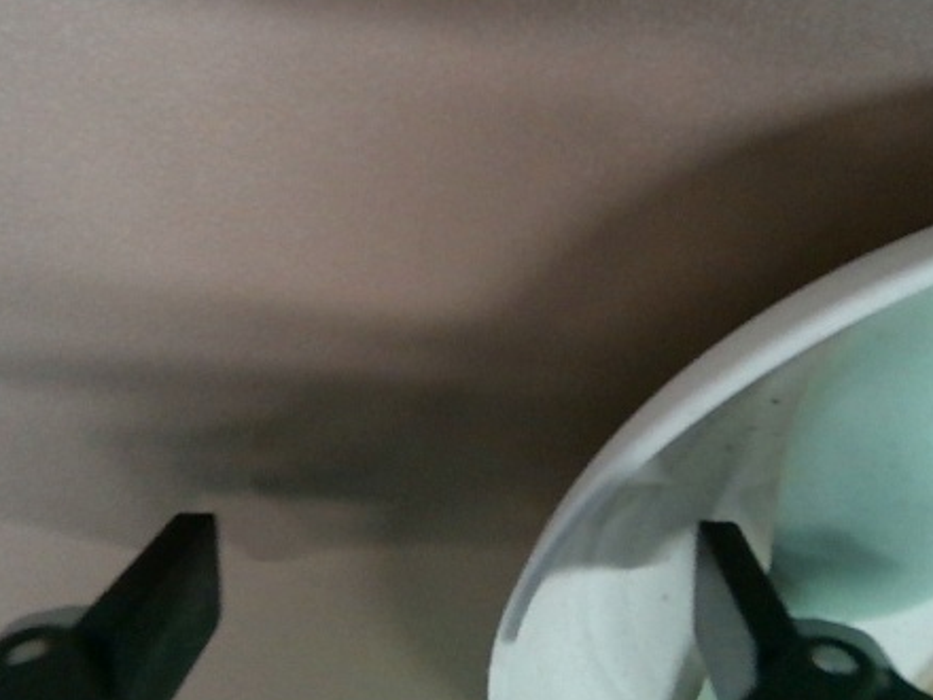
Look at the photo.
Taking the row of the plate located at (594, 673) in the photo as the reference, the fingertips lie above it.
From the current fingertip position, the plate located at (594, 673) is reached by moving 2.8 cm to the right, 2.4 cm down and 0.3 cm forward.
